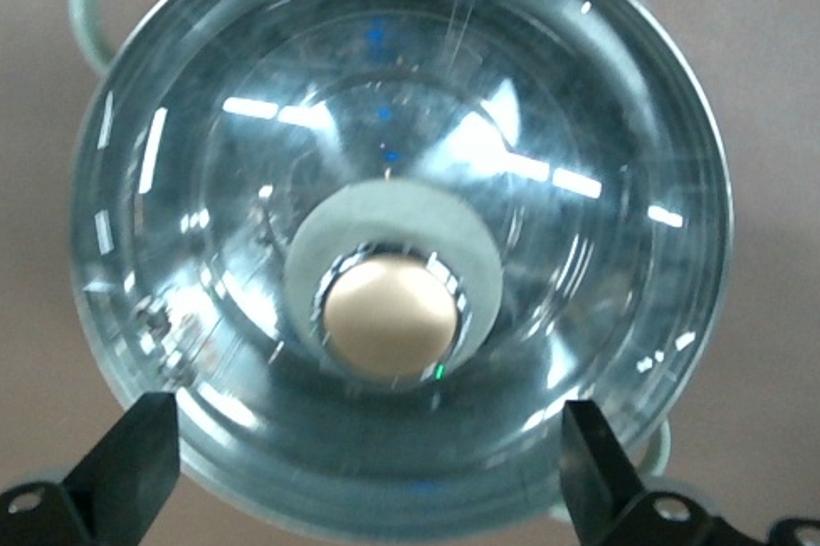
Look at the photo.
In the wrist view, how should the gripper be shifted to sit in line with the knob? (in cm) No need to be exact. Digits only. Use signs: + is right and down.
[0, -3]

What's the forward offset of the knob from the fingertips along the tool axis? (in cm) No need to be exact. Digits only.
2

